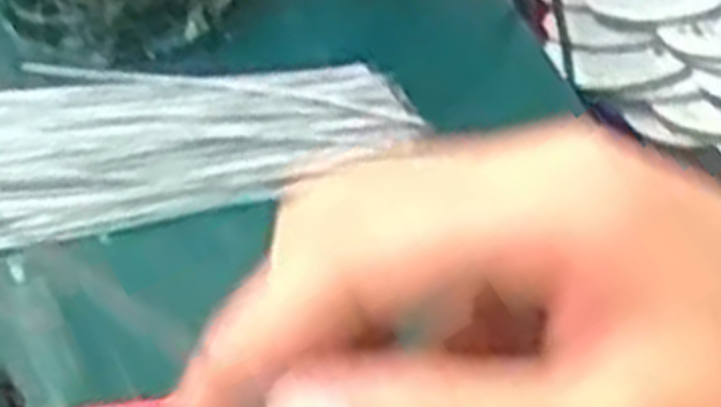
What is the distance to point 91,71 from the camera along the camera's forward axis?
0.508 m

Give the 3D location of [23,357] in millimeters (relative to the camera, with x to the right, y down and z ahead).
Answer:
(-87, 40, 389)

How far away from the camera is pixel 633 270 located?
0.823 ft

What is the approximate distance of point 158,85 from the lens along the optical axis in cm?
48.4

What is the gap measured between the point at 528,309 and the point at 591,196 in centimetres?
2.1

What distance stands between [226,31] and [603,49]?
24.89 inches

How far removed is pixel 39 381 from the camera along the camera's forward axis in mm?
383

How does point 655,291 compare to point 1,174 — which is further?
point 1,174

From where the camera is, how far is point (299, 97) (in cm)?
48.0

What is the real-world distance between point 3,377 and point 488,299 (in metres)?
0.168

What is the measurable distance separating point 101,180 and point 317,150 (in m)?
0.066

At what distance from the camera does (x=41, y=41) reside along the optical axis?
1.693 feet

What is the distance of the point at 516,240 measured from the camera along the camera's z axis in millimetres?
254

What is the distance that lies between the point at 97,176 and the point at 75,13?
8.3 cm

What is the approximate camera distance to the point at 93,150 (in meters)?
0.458

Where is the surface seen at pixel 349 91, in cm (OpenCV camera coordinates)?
(-0.4, -3.5, 48.4)

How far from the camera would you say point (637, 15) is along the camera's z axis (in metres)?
1.135

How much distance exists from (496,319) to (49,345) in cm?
17.5

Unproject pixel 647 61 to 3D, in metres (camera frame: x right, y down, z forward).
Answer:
(0.205, -0.102, 1.115)
